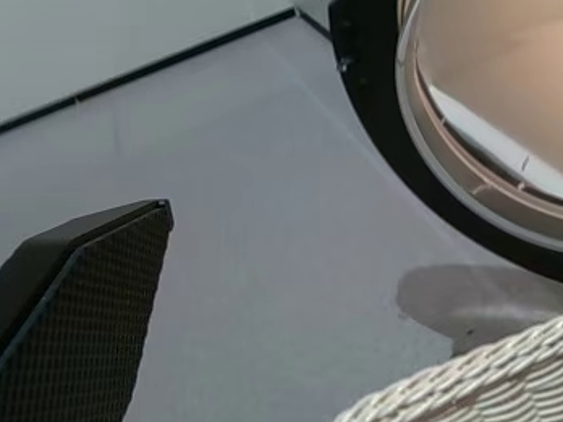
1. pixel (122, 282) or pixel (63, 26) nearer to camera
Pixel (122, 282).
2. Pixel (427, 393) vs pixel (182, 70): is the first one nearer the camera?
Yes.
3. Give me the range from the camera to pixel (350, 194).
~1.09 metres.
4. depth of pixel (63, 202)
~1.39 metres.
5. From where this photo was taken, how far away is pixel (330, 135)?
~1.25 metres.
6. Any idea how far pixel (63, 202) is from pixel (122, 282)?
~1.36 metres.
